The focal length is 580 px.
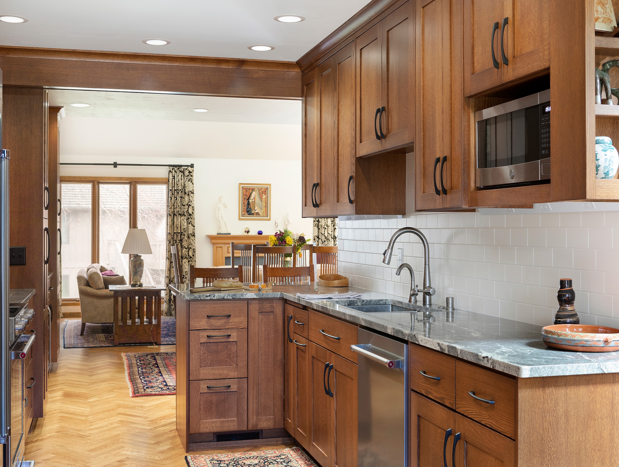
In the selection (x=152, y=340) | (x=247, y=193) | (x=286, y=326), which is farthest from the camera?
(x=247, y=193)

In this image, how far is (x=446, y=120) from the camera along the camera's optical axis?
242cm

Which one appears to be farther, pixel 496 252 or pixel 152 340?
pixel 152 340

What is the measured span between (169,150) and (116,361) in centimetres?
438

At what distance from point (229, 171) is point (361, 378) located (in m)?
7.78

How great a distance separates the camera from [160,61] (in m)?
3.96

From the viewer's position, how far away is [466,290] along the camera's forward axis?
9.19ft

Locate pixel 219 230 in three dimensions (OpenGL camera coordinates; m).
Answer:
(-1.53, 0.05, -9.84)

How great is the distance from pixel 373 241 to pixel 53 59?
2.46m

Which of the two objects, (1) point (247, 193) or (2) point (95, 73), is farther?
(1) point (247, 193)

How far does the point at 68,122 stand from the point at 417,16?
285 inches

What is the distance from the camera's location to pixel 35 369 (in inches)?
154

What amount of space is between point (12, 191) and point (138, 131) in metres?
5.21

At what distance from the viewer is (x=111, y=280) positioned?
7.94 metres

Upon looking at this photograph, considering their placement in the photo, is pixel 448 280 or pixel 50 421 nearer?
pixel 448 280

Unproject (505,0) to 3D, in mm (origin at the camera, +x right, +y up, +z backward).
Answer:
(691, 822, -2035)

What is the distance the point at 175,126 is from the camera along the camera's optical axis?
8930 millimetres

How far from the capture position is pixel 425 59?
2.60m

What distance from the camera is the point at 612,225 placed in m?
1.98

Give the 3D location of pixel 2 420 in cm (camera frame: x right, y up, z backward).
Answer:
(-118, -72, -221)

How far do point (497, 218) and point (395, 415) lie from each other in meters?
0.98

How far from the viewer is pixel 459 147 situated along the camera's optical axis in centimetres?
233

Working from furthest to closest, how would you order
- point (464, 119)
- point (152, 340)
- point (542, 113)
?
point (152, 340), point (464, 119), point (542, 113)
